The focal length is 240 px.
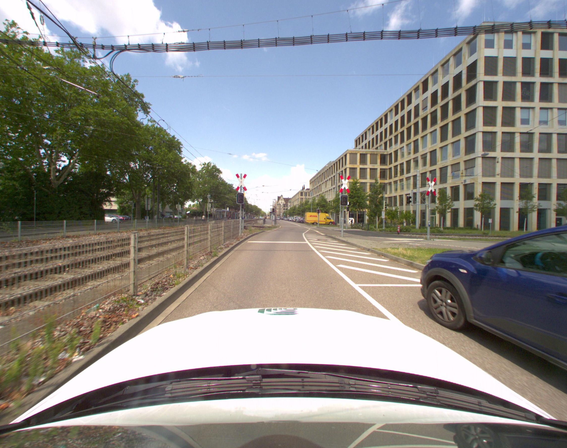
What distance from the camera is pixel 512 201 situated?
122ft

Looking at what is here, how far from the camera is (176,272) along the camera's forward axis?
5.54m

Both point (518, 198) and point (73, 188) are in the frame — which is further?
point (518, 198)

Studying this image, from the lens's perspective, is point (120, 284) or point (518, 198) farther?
point (518, 198)

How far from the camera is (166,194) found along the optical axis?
52.9 meters

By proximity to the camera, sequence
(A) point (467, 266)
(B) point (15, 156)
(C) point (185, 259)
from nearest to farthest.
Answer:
(A) point (467, 266)
(C) point (185, 259)
(B) point (15, 156)

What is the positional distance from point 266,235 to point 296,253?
9347mm

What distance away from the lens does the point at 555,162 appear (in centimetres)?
3724

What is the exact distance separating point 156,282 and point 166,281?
10.9 inches

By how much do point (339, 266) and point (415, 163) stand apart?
54.4 meters

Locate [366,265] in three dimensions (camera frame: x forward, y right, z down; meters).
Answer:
(7.52, 2.52, 1.25)

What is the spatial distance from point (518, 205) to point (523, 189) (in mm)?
3966

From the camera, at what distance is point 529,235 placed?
257cm

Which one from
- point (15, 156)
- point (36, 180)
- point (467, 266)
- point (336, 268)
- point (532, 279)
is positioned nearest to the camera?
point (532, 279)

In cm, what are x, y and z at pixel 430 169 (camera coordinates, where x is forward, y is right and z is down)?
(4733, 2811, -1040)

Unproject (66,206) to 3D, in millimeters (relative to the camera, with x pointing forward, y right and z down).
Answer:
(25137, -23483, -1823)

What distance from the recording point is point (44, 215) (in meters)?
24.4

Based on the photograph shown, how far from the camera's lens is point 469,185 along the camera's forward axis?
3936 cm

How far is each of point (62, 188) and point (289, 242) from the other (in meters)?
25.9

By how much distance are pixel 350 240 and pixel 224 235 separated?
726cm

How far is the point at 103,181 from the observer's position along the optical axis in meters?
32.5

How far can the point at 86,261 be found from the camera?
115 inches

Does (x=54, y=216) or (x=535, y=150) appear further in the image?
(x=535, y=150)
